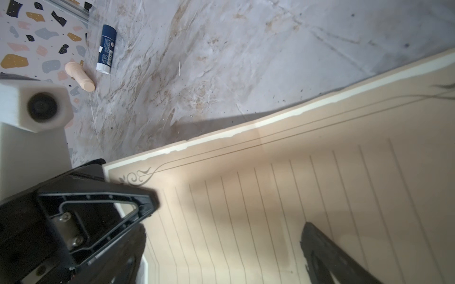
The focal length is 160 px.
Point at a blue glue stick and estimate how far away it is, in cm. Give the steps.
Position in the image: (109, 33)
Edges: (102, 72), (110, 26)
Apparent size = sqrt((110 - 102)^2 + (72 - 26)^2) = 47 px
True size ≈ 10.1 cm
Depth = focal length * true size / apparent size = 160 * 10.1 / 47 = 34.4 cm
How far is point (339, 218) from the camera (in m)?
0.088
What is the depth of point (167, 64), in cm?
22.1
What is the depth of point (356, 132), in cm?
8.5
